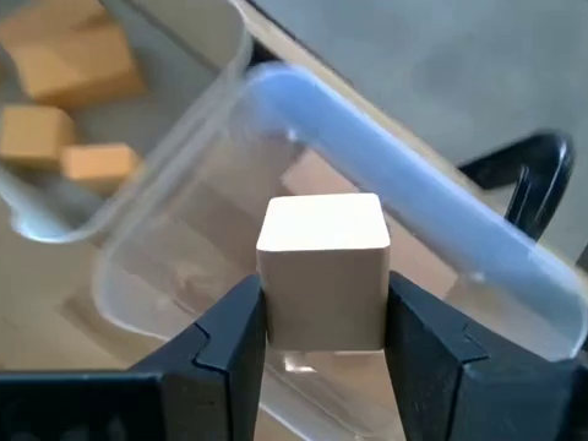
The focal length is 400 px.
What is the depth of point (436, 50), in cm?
122.3
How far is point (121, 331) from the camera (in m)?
0.241
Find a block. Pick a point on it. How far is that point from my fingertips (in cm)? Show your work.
Where the fingertips would meet: pixel (321, 289), depth ≈ 10.9 cm
Block: pixel (322, 244), depth ≈ 8.7 cm
Ahead = object depth - fingertip depth = 8.7 - 10.9 = -2.2 cm
Right of the fingertips ≈ -0.2 cm
Down from the fingertips ≈ -1.4 cm
Straight-line distance = √(ahead² + right² + down²) = √((-2.2)² + (-0.2)² + (-1.4)²) = 2.6 cm
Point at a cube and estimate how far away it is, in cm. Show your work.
Pixel: (34, 126)
Edges: (33, 168), (38, 105)
Apparent size = √((38 - 33)² + (168 - 105)²) = 63 px
True size ≈ 3.5 cm
Distance = focal length · true size / apparent size = 400 · 3.5 / 63 = 22.2 cm
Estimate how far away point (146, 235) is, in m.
0.250
